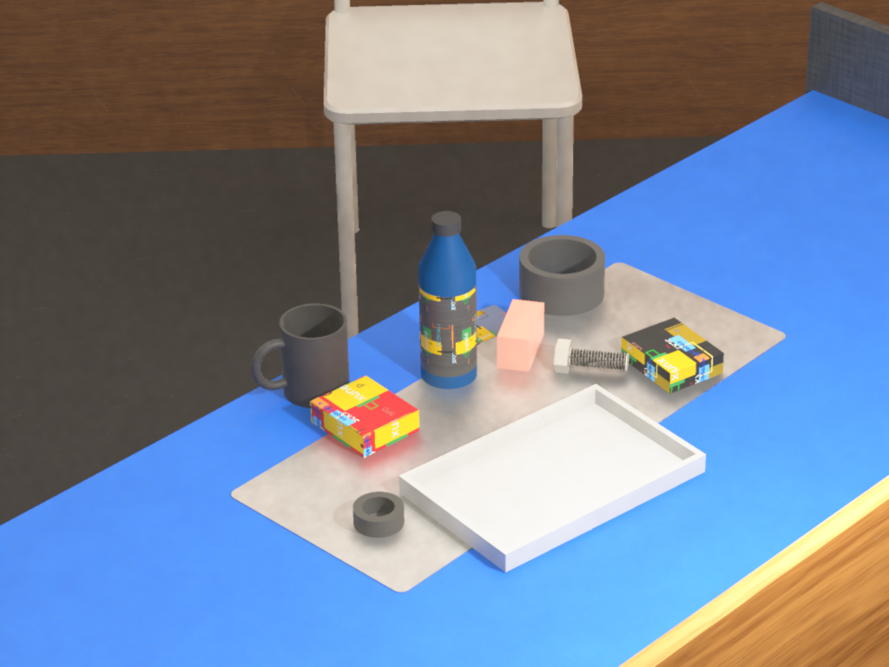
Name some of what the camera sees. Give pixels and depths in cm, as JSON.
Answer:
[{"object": "box", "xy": [673, 355], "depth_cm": 259.9}, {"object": "block", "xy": [520, 335], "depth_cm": 261.3}]

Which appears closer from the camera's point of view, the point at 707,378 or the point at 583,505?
the point at 583,505

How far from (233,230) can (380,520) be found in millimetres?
2439

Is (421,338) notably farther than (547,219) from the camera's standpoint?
No

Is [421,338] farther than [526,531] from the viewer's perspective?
Yes

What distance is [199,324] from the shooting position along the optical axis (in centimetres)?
447.3

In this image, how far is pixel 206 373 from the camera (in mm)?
4337

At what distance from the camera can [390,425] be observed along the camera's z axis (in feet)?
8.207

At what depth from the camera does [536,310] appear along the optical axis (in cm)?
265.5

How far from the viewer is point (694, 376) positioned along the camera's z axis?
2.594 meters

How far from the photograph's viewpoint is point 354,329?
4413 mm

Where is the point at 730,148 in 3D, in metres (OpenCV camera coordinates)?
(0.352, -0.227, 3.046)

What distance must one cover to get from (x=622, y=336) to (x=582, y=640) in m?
0.475

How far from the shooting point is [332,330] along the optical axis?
2.598 metres

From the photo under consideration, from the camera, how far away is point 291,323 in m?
2.587

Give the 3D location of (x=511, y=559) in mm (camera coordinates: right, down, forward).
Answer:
(63, 213, 2332)

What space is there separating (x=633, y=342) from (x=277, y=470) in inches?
16.27

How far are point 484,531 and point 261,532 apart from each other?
216mm
